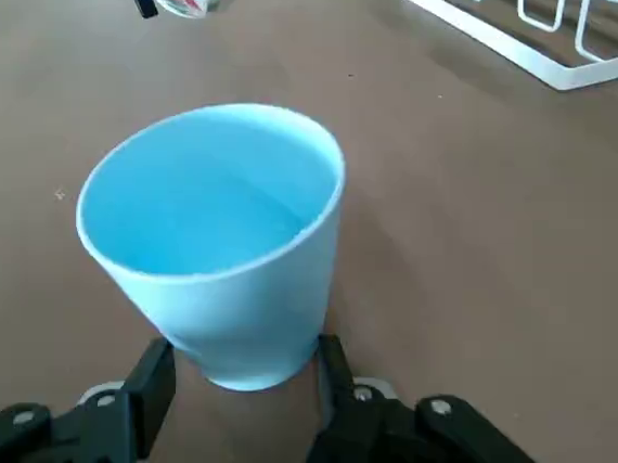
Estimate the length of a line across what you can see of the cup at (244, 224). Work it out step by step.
Actual span ≈ 7.0 cm
Endpoints: (146, 316), (336, 139)
Span in the image = √((336 − 146)² + (316 − 139)²) = 260 px
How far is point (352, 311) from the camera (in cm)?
17.4
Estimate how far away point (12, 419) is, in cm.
9.7
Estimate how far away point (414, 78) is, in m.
0.30
